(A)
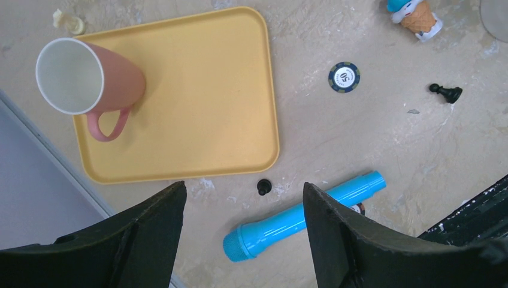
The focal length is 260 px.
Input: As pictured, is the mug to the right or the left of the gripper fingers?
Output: left
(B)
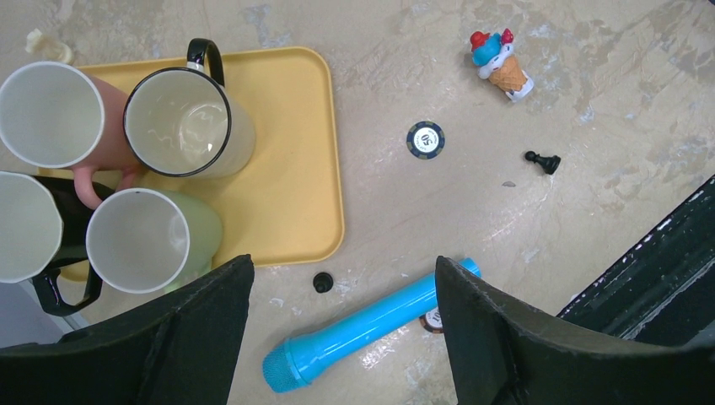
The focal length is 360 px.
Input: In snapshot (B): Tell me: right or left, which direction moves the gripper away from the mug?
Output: right
